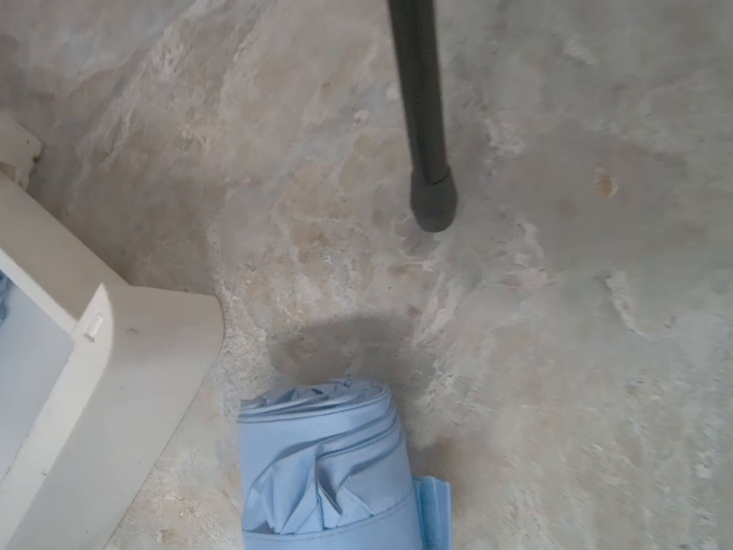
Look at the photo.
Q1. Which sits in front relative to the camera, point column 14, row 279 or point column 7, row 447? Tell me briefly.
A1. Pretty sure it's point column 14, row 279.

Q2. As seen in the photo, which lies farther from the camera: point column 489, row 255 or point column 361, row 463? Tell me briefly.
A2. My answer is point column 489, row 255.

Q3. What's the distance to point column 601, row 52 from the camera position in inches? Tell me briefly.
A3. Approximately 8.0 inches.

